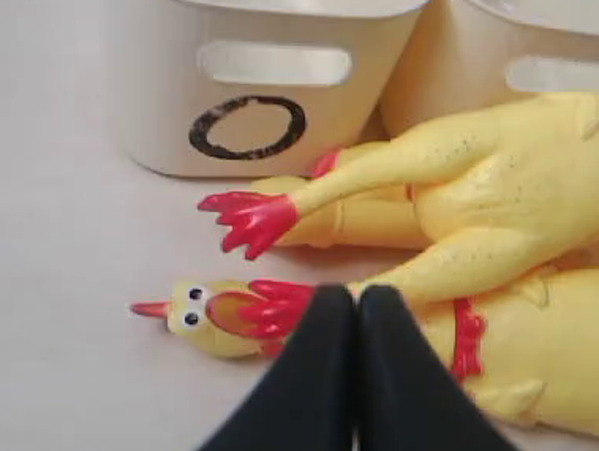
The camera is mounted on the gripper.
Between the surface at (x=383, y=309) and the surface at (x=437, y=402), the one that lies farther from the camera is the surface at (x=383, y=309).
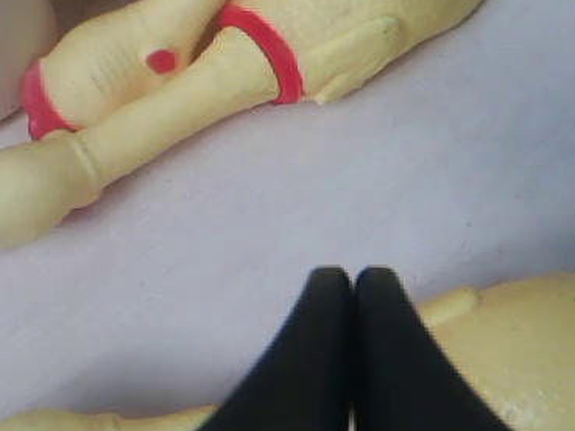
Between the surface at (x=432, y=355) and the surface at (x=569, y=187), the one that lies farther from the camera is the surface at (x=569, y=187).
